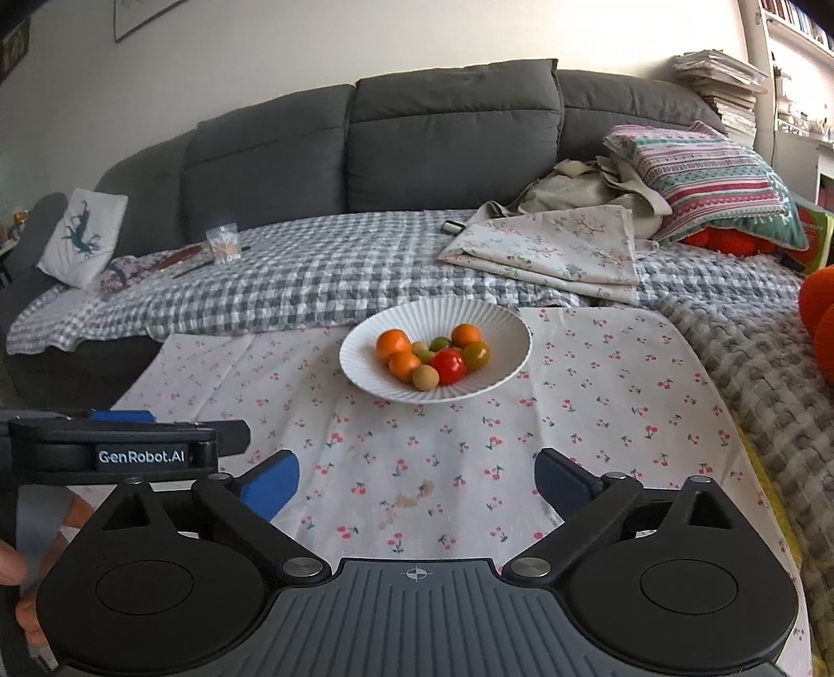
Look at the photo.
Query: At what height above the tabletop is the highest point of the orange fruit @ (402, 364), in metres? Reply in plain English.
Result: Its top is 0.042 m up.
